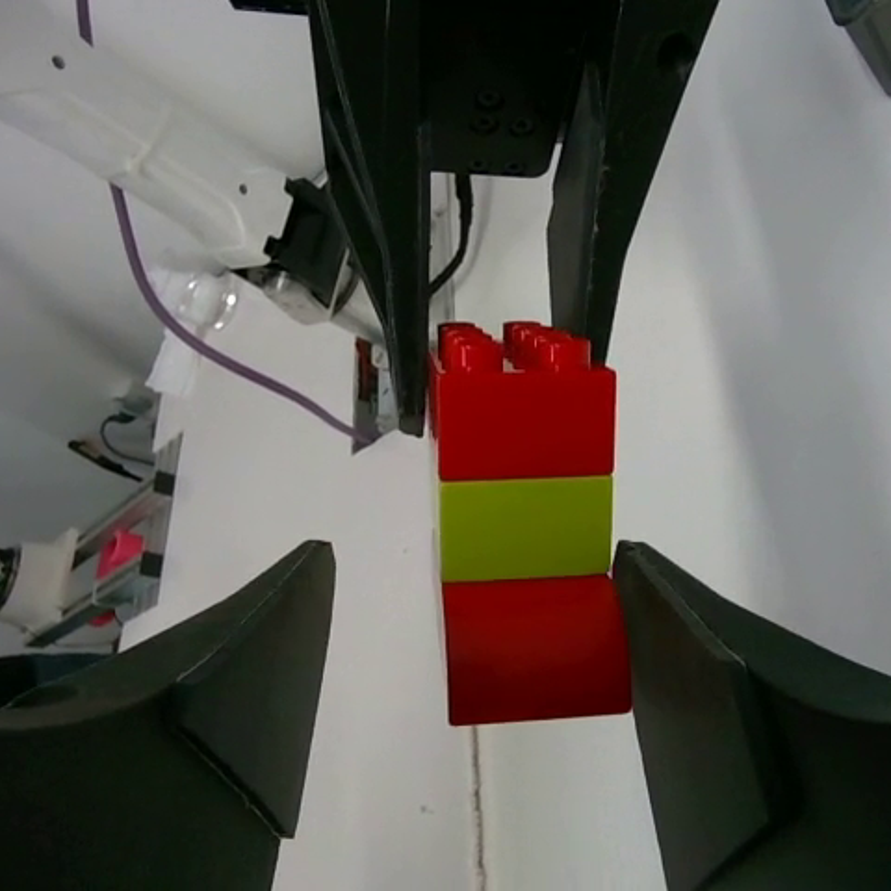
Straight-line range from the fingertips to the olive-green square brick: 2.0 centimetres.
